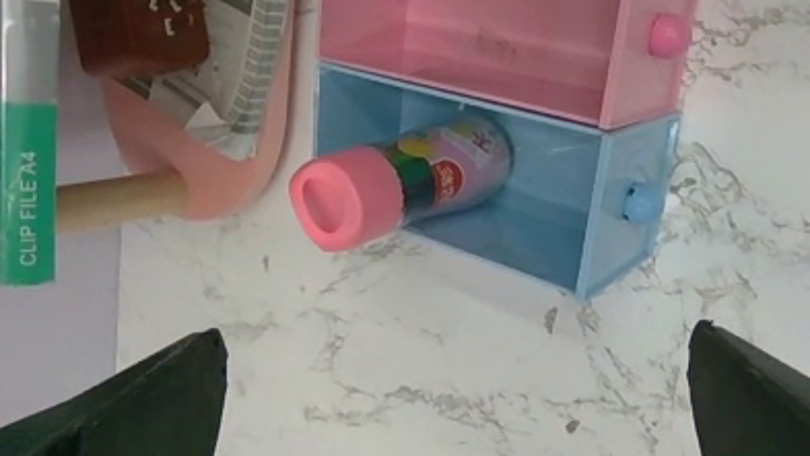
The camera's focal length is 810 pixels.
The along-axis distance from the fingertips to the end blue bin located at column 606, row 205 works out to 0.147 m.
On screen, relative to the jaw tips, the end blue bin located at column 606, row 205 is higher.
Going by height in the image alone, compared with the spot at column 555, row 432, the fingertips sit higher.
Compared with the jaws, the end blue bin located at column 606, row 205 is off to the right.
